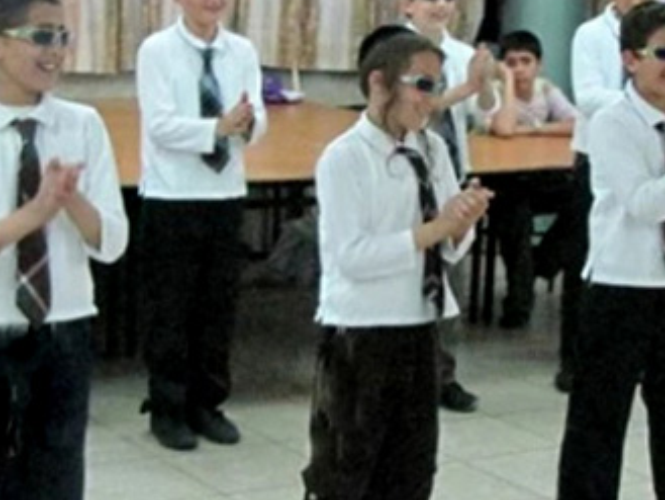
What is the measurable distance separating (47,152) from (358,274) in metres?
0.71

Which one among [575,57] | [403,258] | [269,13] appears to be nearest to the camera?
[403,258]

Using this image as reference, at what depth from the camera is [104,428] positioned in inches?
226

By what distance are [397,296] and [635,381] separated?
78 centimetres

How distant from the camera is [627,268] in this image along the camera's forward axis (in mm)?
4189

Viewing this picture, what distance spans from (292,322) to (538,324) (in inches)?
40.3

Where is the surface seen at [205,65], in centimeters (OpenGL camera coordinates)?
(-38, 55, -543)

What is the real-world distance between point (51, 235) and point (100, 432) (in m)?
2.36

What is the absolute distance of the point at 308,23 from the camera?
28.4ft

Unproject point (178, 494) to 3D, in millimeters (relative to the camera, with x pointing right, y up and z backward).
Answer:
(-425, -676, -5033)

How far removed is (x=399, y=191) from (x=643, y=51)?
2.54 feet

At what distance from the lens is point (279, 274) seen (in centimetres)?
752

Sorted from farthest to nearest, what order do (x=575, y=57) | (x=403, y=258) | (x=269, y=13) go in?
1. (x=269, y=13)
2. (x=575, y=57)
3. (x=403, y=258)

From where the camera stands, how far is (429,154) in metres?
3.88

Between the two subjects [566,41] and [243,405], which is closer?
[243,405]

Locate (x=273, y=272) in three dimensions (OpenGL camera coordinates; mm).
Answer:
(-245, -93, -7592)

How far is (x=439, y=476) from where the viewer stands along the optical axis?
5327 millimetres

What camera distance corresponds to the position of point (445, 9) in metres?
5.60

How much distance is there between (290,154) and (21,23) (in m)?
3.40

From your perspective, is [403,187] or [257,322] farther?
[257,322]

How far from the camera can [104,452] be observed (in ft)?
17.9

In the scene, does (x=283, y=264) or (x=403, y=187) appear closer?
(x=403, y=187)

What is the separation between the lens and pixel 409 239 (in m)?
3.71
